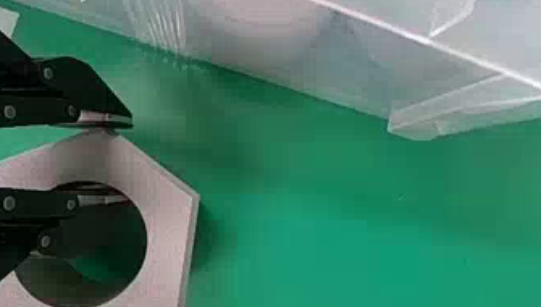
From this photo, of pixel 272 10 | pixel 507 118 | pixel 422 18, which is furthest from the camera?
pixel 507 118

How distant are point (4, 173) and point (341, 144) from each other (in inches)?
7.09

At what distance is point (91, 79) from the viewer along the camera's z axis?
133mm

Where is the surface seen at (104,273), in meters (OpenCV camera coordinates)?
(-0.096, 0.070, 0.200)

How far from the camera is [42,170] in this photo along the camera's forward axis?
14.5 cm

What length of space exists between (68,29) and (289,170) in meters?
0.158

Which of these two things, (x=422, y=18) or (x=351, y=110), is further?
(x=351, y=110)

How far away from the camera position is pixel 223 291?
20.8 cm

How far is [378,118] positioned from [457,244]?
4.08 inches

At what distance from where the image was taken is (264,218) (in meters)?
0.216

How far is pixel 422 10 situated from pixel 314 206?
0.150 meters

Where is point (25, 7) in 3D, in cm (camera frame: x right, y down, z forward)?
(-14.4, -8.6, 20.4)

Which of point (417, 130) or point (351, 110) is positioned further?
point (351, 110)

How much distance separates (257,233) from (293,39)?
4.68 inches

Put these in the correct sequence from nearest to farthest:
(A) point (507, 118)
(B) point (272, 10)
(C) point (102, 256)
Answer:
(B) point (272, 10) < (A) point (507, 118) < (C) point (102, 256)

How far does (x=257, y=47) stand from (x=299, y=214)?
106 millimetres

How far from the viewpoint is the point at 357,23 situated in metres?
0.121

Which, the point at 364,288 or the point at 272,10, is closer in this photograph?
the point at 272,10

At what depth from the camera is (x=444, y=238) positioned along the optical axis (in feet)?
0.779

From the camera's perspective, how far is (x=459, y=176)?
24.4cm

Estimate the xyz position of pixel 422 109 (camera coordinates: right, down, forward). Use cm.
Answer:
(8.0, -2.3, 18.2)

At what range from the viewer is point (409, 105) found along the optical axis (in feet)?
0.626

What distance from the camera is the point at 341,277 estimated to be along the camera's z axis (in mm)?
222
